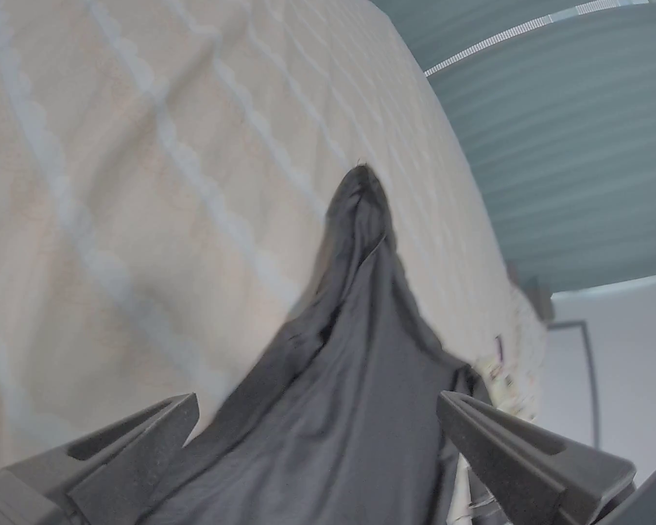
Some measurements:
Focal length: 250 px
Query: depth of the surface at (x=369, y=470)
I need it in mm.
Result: 188
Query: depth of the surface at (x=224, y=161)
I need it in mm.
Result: 154
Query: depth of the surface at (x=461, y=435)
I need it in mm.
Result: 70
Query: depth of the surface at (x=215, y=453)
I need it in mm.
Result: 107
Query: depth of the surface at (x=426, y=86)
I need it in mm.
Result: 837
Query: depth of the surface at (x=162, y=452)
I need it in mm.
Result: 57
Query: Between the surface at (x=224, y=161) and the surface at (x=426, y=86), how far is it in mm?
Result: 1027
